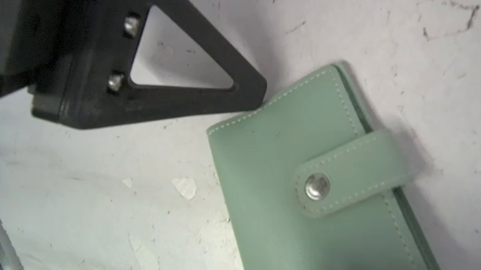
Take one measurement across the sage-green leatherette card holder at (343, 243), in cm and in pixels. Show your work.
Physical size: about 7.9 cm
Edge pixels: (236, 238), (400, 187)
Size in the image = sqrt((400 - 236)^2 + (238 - 187)^2) = 172 px
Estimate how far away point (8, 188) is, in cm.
24.6
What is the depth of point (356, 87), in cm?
14.9
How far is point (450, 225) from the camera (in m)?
0.12
